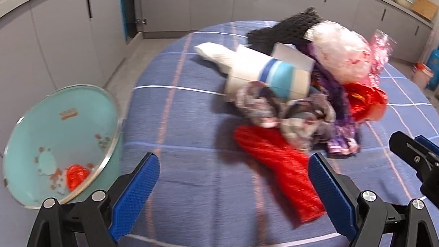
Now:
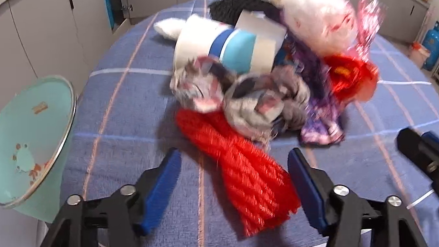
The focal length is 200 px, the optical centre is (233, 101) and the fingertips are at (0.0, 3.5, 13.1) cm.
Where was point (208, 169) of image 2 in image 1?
[263, 173]
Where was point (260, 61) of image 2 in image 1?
[298, 88]
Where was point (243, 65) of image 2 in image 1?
[285, 90]
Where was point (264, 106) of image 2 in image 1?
[305, 124]
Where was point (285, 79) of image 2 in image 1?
[319, 103]
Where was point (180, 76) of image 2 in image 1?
[243, 98]
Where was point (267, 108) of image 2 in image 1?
[307, 126]
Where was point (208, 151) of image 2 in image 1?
[265, 159]
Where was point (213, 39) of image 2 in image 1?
[261, 68]
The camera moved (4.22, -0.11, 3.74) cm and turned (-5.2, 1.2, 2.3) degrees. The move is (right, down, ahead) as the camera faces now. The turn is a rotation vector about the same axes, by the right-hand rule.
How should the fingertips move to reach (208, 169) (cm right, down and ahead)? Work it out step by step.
Same point in image 1: (263, 173)
Lens distortion: too large to triangulate
Depth by eye: about 13.8 cm
Right of the camera: about -1.8 cm
Down from the camera: about 5.0 cm
From the fingertips = (right, down, depth) - fingertips = (-1.8, 5.0, 13.8) - (0.0, 3.5, 13.1) = (-1.8, 1.5, 0.7) cm
Would closing now pinch that exact spot? maybe
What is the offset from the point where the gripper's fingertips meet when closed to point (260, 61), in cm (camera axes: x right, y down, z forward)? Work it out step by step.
Same point in image 1: (298, 88)
Lens distortion: too large to triangulate
Depth by eye: about 17.4 cm
Right of the camera = (x - centre x) * depth / focal length = (260 - 233) * 17.4 / 200 = 2.3 cm
Down from the camera = (y - centre y) * depth / focal length = (61 - 101) * 17.4 / 200 = -3.5 cm
From the fingertips = (right, down, depth) - fingertips = (2.3, -3.5, 17.4) - (0.0, 3.5, 13.1) = (2.3, -7.0, 4.3) cm
Would closing now pinch that exact spot? no
